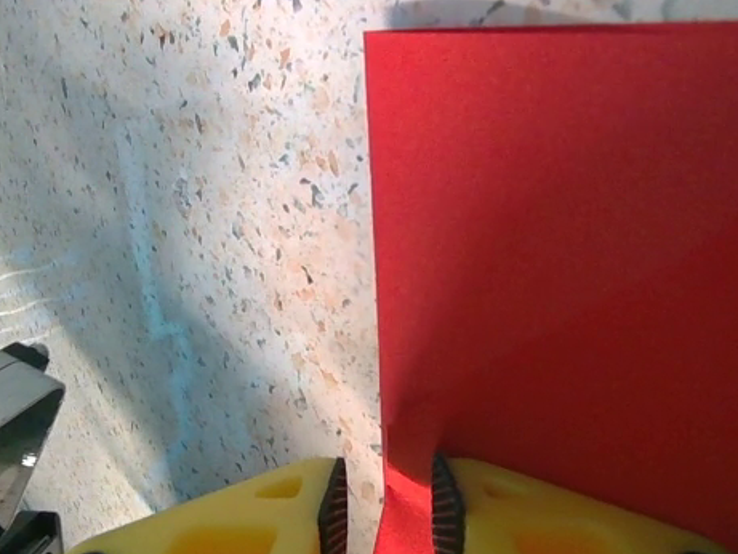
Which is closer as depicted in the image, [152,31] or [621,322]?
[621,322]

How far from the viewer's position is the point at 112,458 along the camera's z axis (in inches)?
9.28

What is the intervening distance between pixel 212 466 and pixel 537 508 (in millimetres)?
113

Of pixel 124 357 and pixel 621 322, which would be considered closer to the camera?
pixel 621 322

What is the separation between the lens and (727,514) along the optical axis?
0.060 meters

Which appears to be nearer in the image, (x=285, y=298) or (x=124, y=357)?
(x=285, y=298)

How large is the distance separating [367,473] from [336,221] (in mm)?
46

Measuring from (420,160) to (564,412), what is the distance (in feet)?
0.110

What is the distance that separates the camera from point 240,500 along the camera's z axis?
0.075 meters

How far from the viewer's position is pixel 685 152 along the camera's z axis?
53 mm

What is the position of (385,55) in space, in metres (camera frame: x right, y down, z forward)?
(0.002, -0.027, 0.075)

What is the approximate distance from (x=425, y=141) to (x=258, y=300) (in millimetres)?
61

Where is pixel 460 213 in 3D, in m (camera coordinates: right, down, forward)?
(0.011, -0.007, 0.073)

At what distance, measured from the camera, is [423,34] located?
0.070 metres

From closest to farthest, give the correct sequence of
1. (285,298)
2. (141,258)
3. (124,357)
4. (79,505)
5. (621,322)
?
(621,322) < (285,298) < (141,258) < (124,357) < (79,505)

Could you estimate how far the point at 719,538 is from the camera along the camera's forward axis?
0.062m

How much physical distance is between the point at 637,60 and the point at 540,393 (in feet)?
0.123

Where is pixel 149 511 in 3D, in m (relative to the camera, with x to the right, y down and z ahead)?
(-0.076, 0.081, 0.219)

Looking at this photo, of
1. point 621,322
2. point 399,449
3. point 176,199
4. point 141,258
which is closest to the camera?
point 621,322

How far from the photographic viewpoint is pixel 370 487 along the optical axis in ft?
0.371

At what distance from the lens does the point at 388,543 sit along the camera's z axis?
0.104 m

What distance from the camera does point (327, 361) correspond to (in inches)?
4.40
